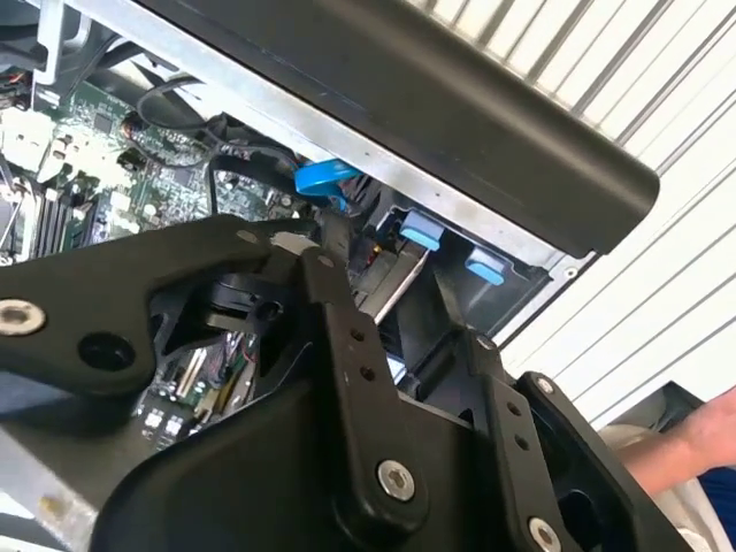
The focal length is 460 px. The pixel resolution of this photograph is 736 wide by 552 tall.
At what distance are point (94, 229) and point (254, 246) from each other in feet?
1.03

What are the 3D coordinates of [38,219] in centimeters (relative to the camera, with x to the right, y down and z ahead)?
(-25.3, -4.3, 34.8)

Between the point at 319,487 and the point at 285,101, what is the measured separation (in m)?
0.12

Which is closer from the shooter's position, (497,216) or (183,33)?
(183,33)

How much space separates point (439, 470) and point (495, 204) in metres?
0.10

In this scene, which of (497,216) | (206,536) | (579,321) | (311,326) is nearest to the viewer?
(206,536)

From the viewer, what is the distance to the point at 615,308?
38.7 cm

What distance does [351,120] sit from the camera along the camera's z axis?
0.15 meters

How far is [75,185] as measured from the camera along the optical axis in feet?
1.10

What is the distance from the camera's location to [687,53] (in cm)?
27.2

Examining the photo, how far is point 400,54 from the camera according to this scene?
135 mm

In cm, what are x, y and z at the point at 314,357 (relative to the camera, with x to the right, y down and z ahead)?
(-1.0, 1.7, 9.2)

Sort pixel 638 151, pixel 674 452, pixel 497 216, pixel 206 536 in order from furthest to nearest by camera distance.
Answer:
pixel 674 452
pixel 638 151
pixel 497 216
pixel 206 536

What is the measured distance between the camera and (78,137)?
0.32 meters

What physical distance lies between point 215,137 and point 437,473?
277mm

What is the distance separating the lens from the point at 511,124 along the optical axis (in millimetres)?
146

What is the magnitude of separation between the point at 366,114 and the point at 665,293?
1.127ft

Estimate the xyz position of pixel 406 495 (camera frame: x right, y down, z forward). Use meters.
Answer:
(0.006, 0.032, 0.066)

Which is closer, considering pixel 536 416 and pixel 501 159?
pixel 536 416

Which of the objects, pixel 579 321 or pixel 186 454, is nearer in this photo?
pixel 186 454

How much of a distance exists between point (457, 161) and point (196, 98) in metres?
0.23

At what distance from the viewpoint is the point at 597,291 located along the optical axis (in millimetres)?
379

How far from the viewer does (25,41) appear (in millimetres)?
227
